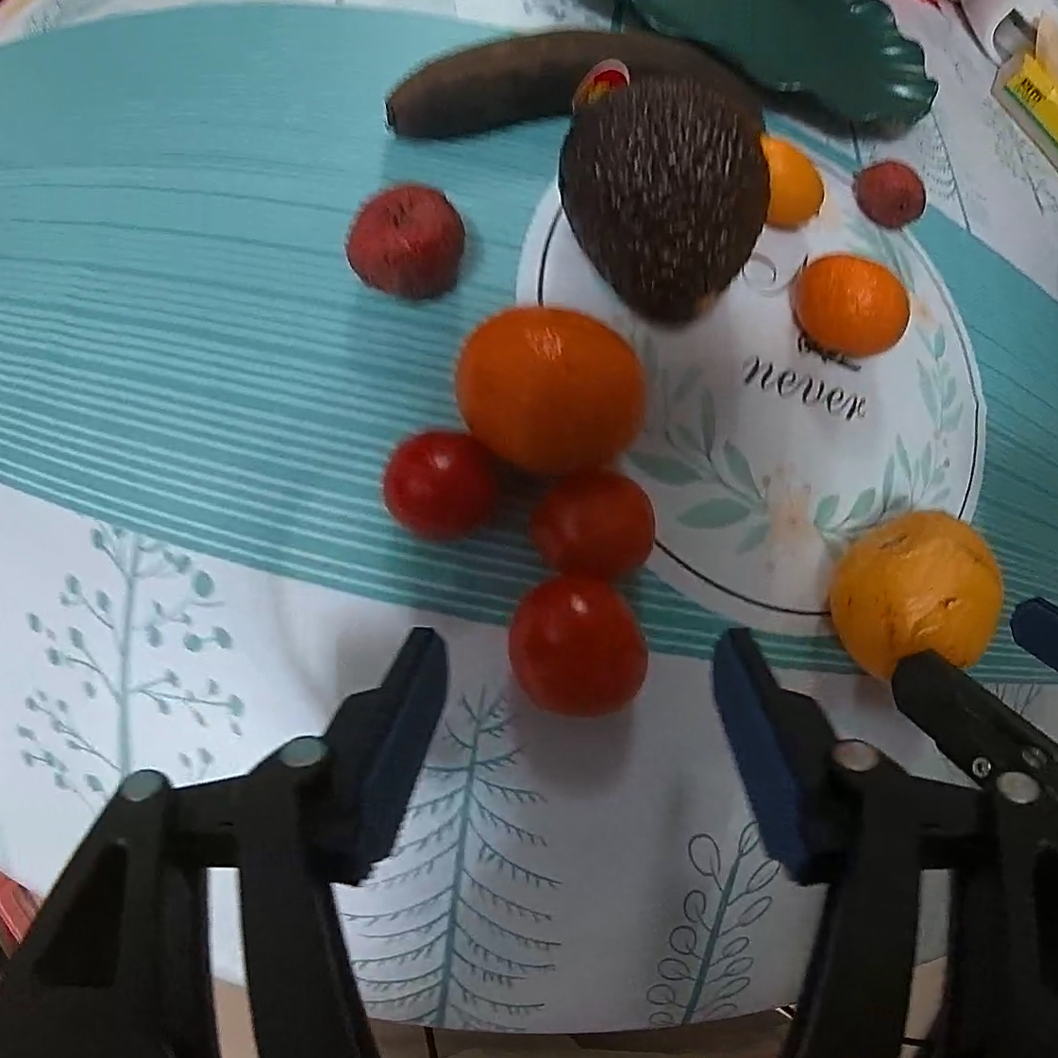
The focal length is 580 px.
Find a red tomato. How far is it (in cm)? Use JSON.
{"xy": [575, 637], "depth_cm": 12.5}
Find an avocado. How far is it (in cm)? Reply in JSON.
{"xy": [663, 185], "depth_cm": 12.8}
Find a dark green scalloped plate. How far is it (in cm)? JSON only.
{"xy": [852, 44], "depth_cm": 24.2}
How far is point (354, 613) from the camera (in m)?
0.14
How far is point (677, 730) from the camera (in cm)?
15.5
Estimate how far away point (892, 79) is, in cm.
23.1
